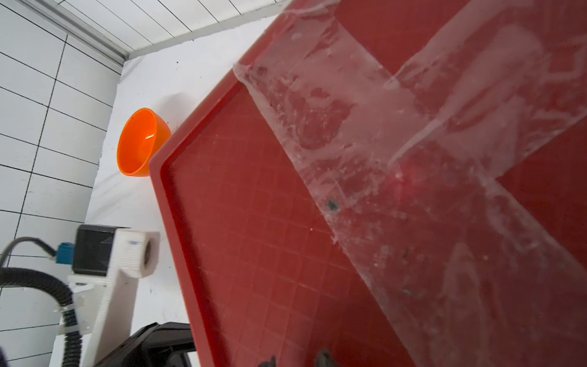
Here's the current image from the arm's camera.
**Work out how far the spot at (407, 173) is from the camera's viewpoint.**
Roughly 9.7 cm

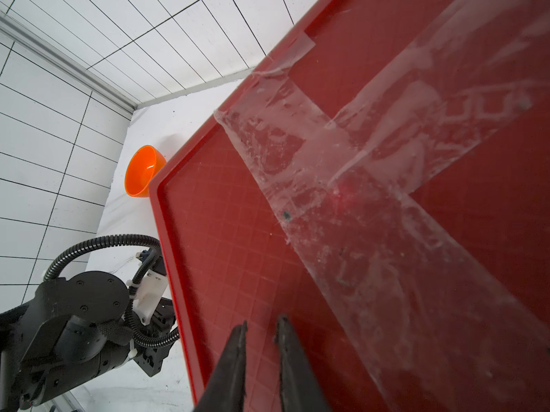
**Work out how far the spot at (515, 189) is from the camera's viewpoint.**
Roughly 7.6 cm

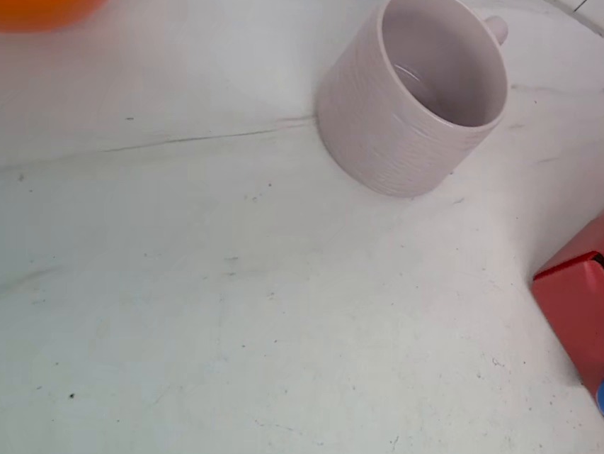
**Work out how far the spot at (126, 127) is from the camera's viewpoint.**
Roughly 28.9 cm

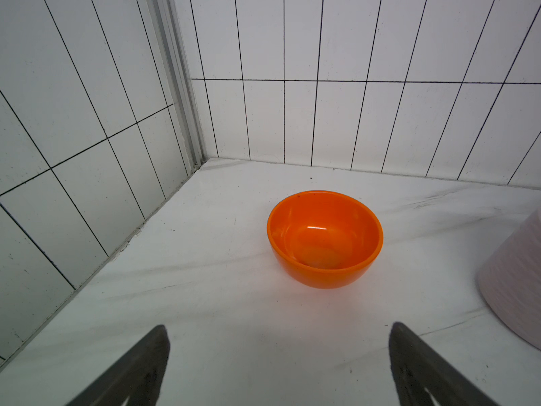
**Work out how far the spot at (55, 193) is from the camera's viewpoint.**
Roughly 26.0 cm

